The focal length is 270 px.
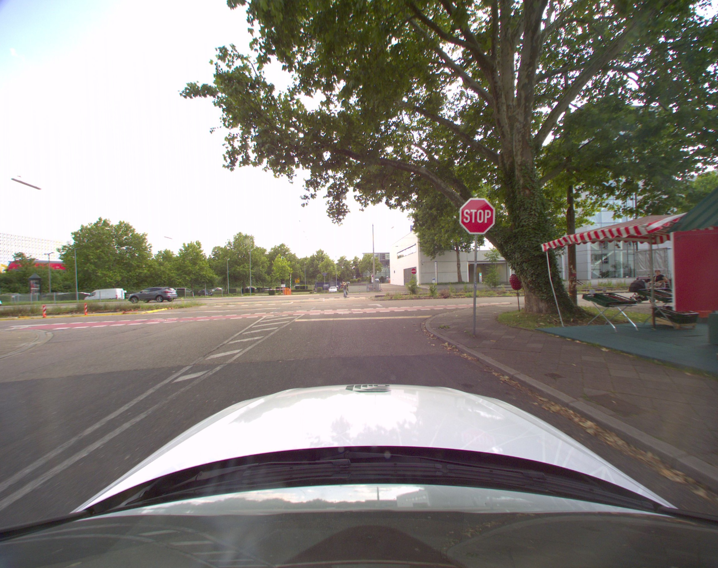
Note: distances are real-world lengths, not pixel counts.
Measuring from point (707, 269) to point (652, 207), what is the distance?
788 centimetres

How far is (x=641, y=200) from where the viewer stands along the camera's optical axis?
1015 centimetres

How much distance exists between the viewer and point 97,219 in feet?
172

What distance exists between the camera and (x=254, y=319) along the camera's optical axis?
11.8 meters

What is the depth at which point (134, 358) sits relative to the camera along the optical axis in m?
5.84

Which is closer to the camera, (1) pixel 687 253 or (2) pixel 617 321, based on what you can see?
(1) pixel 687 253

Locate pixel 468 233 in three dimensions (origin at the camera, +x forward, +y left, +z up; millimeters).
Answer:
(6860, -2656, 1238)

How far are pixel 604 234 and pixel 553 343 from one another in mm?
2523

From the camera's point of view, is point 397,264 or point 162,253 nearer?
point 397,264

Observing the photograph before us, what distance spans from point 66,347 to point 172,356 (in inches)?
174

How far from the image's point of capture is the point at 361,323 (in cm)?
987

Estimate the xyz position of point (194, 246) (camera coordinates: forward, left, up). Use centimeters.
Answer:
(6521, 4126, 858)

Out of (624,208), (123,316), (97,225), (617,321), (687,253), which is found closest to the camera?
(687,253)

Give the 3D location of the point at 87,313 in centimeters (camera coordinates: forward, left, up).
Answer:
(1604, 1650, -184)

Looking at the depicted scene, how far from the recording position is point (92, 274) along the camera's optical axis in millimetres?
48862

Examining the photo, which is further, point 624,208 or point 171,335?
point 624,208

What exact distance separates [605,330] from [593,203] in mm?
9787

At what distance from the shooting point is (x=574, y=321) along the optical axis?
7419 millimetres

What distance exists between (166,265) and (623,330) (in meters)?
72.4

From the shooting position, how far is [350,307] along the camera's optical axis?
16038 mm

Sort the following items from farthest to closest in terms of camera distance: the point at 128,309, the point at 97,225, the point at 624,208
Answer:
the point at 97,225 > the point at 128,309 > the point at 624,208

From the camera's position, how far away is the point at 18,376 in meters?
4.98

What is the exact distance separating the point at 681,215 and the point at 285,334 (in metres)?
9.16
